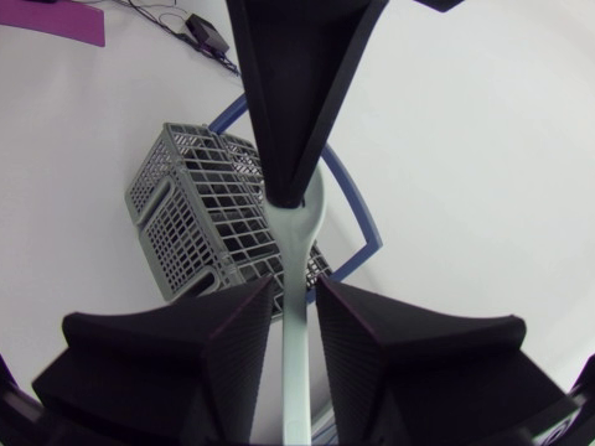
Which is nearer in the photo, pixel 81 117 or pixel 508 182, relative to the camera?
pixel 81 117

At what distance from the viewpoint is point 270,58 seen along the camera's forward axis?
0.262 feet

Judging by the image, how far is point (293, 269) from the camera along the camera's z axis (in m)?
0.101

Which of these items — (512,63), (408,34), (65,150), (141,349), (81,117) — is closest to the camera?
(141,349)

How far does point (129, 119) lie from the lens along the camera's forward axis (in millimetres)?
381

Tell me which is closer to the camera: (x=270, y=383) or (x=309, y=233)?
(x=309, y=233)

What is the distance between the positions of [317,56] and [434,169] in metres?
0.668

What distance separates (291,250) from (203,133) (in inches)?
9.62

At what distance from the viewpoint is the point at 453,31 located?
56.7 centimetres

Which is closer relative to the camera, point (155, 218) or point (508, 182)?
point (155, 218)

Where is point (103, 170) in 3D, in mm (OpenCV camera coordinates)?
(-250, -64, 296)

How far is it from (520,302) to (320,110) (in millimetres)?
769

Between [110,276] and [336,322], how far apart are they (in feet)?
0.852

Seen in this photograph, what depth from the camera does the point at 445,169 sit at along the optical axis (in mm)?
632

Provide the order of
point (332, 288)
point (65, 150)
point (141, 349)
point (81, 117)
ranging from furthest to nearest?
point (81, 117), point (65, 150), point (332, 288), point (141, 349)

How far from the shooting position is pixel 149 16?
0.655 metres

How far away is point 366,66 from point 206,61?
0.524 m

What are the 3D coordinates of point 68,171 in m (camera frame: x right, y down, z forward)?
(-0.272, -0.057, 0.250)

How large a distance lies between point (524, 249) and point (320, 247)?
52.5 centimetres

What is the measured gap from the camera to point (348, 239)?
2.547 ft

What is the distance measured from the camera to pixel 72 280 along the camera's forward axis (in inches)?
7.88

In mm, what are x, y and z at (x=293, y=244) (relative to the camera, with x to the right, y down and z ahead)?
(-2, 8, 104)

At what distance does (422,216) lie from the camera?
67.4 centimetres
